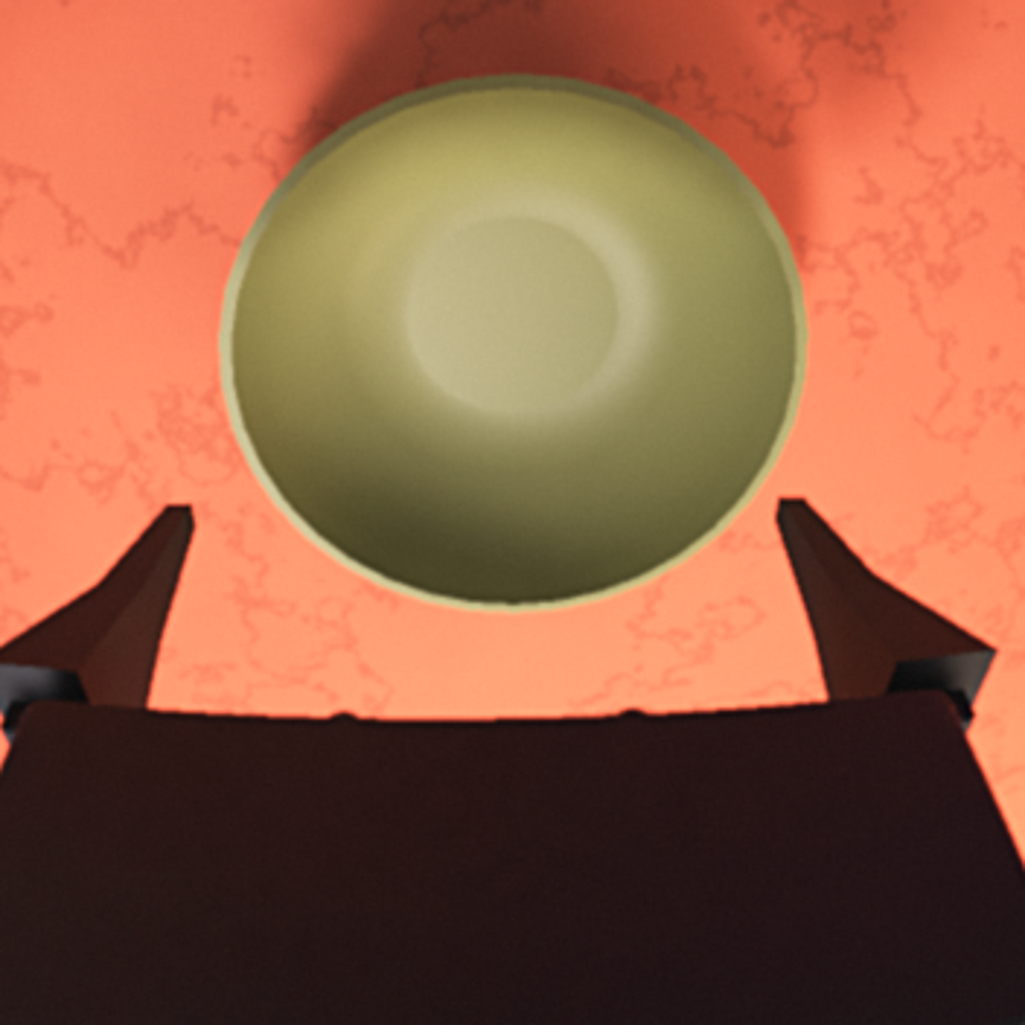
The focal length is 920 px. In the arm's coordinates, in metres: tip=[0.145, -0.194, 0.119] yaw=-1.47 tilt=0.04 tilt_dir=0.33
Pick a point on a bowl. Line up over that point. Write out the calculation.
Bowl: pixel (513, 345)
Spot straight below the gripper: (485, 320)
Gap right in the image ≈ 0.007 m
Gap up in the image ≈ -0.008 m
Image right, in the arm's axes = (cos(yaw), sin(yaw)) = (cos(-1.47), sin(-1.47)) = (0.101, -0.995)
Image up, in the arm's axes = (-sin(yaw), cos(yaw)) = (0.995, 0.101)
Move = gap right · image right + gap up · image up = 0.007 · (0.101, -0.995) + (-0.008) · (0.995, 0.101) = (-0.007, -0.008) m
Goal = tip + move = (0.145, -0.194) + (-0.007, -0.008) = (0.138, -0.202) m
Distance to move = √((-0.007)² + (-0.008)²) = 0.011 m
Lined up already (within 0.02 m)? 0.011 < 0.02, so yes
